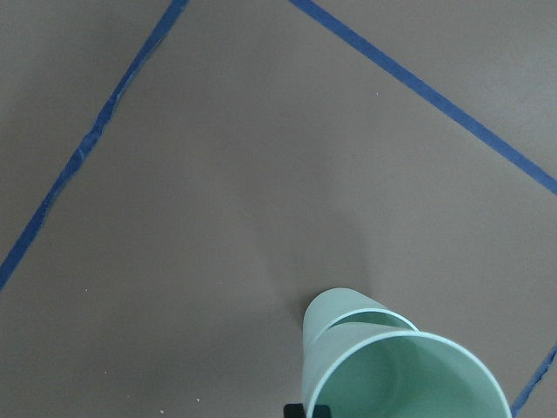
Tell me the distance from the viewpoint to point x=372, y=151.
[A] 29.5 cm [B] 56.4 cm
[A] 29.5 cm
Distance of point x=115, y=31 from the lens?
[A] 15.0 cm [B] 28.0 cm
[B] 28.0 cm
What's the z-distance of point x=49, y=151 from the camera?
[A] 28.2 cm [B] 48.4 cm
[A] 28.2 cm
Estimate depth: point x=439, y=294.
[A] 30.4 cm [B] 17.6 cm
[A] 30.4 cm
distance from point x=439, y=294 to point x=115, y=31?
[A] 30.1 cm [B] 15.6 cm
[A] 30.1 cm
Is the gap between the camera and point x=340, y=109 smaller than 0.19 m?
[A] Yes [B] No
[B] No
